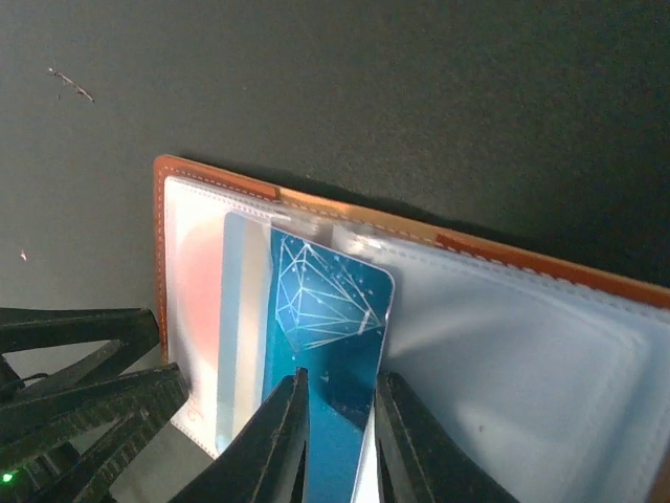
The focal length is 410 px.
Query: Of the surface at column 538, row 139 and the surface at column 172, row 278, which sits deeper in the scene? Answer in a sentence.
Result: Between the surface at column 538, row 139 and the surface at column 172, row 278, the one lying at greater depth is the surface at column 172, row 278.
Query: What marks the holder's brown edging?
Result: Stitching
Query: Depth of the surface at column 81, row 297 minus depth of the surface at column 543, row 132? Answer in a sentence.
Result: From the camera, the surface at column 81, row 297 is more distant than the surface at column 543, row 132 by 13.5 cm.
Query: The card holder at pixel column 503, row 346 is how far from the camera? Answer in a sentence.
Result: The camera depth at the card holder at pixel column 503, row 346 is 7.5 cm.
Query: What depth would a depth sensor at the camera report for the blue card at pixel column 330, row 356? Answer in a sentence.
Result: The image puts the blue card at pixel column 330, row 356 at a depth of 9.7 cm.
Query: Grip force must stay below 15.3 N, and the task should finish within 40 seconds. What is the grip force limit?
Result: 15.3 N
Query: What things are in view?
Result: A brown-edged holder with clear sleeves, a blue card and black gripper fingers are on a dark surface.
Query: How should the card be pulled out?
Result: Grip it lightly by its edges and slide it out slowly without bending it or tearing the sleeve.
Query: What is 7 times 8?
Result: 56
